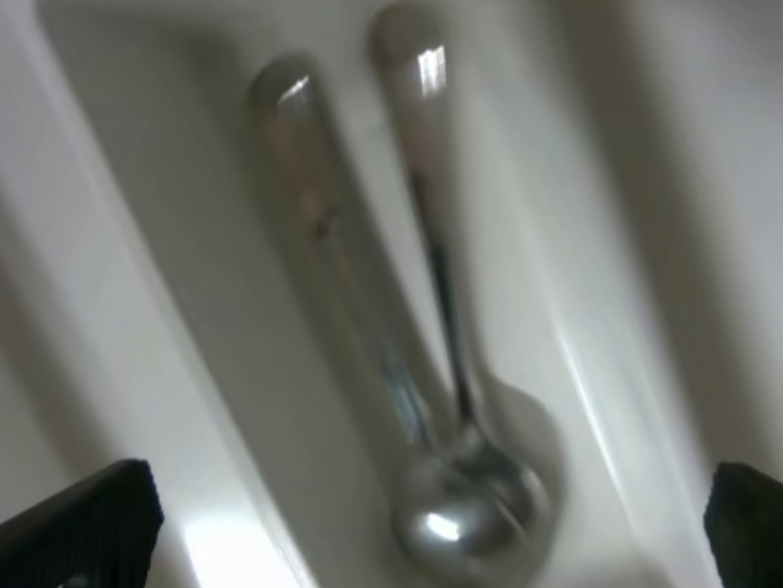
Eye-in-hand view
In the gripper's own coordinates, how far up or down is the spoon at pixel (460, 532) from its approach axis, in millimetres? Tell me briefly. Move 82 mm down.
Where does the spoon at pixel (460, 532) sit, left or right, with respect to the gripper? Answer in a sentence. Relative to the gripper, the spoon at pixel (460, 532) is on the right.
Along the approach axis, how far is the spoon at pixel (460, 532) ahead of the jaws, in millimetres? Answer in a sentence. Depth-wise, along the approach, the spoon at pixel (460, 532) lies in front of the fingers by 64 mm.
